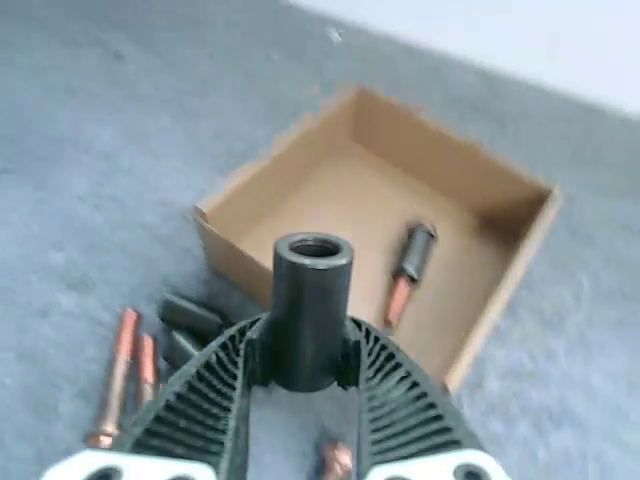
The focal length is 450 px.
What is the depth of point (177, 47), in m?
0.399
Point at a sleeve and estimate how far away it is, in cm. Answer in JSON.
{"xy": [311, 301], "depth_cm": 10.5}
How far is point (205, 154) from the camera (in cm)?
33.0
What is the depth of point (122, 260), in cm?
27.1
